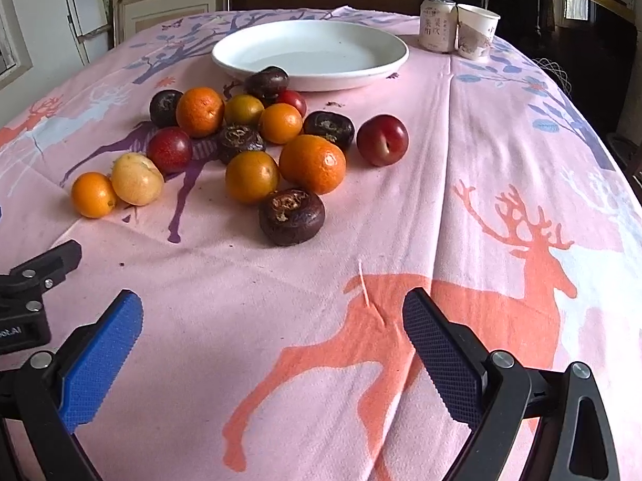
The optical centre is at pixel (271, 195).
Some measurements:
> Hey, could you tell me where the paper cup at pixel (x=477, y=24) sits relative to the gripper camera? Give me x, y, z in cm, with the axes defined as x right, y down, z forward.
[30.9, -26.8, 36.5]
